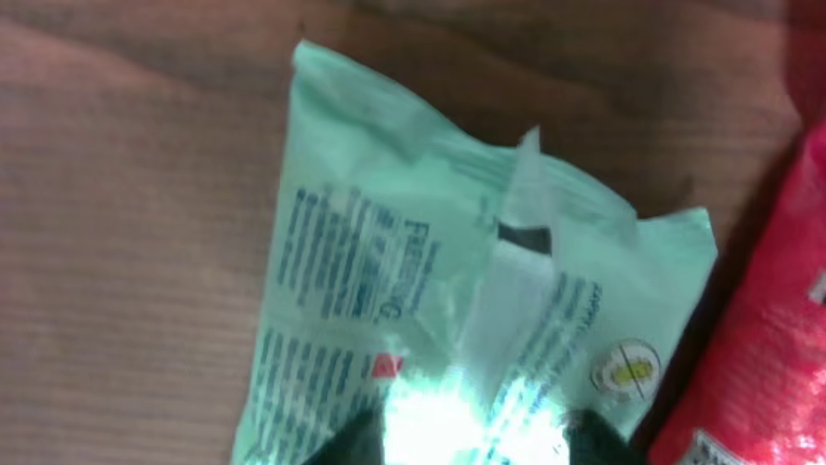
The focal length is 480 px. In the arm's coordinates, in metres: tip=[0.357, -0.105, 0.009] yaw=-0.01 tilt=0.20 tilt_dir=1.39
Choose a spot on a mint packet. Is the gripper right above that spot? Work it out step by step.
Mint packet: pixel (421, 301)
Going straight down, the gripper lands at: (468, 430)
Gap right in the picture ≈ -0.009 m
Gap up in the picture ≈ 0.027 m
Picture right, in the arm's axes = (cos(yaw), sin(yaw)) = (cos(-0.01), sin(-0.01)) = (1.000, -0.010)
Picture up, in the arm's axes = (-sin(yaw), cos(yaw)) = (0.010, 1.000)
Move = gap right * picture right + gap up * picture up = -0.009 * (1.000, -0.010) + 0.027 * (0.010, 1.000) = (-0.009, 0.027) m
New position = tip + move = (0.357, -0.105) + (-0.009, 0.027) = (0.348, -0.078) m
Length of the move = sqrt((-0.009)^2 + 0.027^2) = 0.028 m
Lined up (within 0.02 m)? 0.028 >= 0.02, so no
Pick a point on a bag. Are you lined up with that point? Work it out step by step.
Bag: pixel (800, 445)
Going straight down, the gripper lands at: (468, 430)
Gap right in the picture ≈ 0.061 m
Gap up in the picture ≈ 0.004 m
Picture right, in the arm's axes = (cos(yaw), sin(yaw)) = (cos(-0.01), sin(-0.01)) = (1.000, -0.010)
Picture up, in the arm's axes = (-sin(yaw), cos(yaw)) = (0.010, 1.000)
Move = gap right * picture right + gap up * picture up = 0.061 * (1.000, -0.010) + 0.004 * (0.010, 1.000) = (0.061, 0.003) m
New position = tip + move = (0.357, -0.105) + (0.061, 0.003) = (0.418, -0.102) m
Length of the move = sqrt(0.061^2 + 0.003^2) = 0.061 m
Lined up (within 0.02 m)? 0.061 >= 0.02, so no
